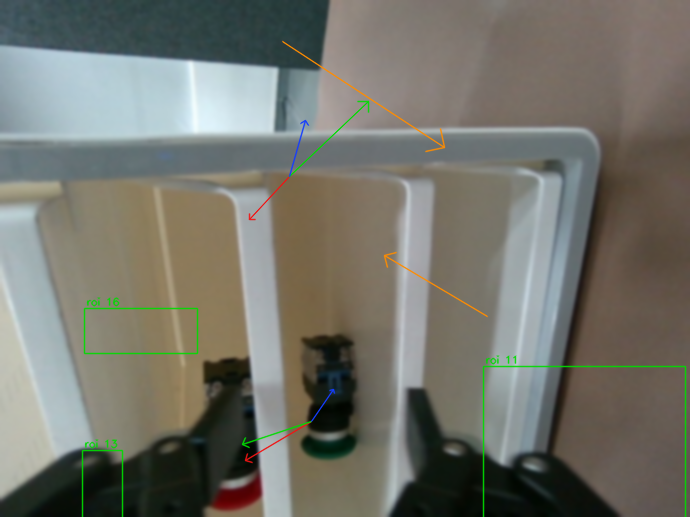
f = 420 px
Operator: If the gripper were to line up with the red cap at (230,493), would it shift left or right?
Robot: left
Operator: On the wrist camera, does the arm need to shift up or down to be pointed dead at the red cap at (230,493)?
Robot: down
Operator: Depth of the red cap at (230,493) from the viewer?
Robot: 0.232 metres
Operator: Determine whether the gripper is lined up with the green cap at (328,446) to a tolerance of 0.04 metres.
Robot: no
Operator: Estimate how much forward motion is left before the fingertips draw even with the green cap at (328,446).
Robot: 0.117 metres
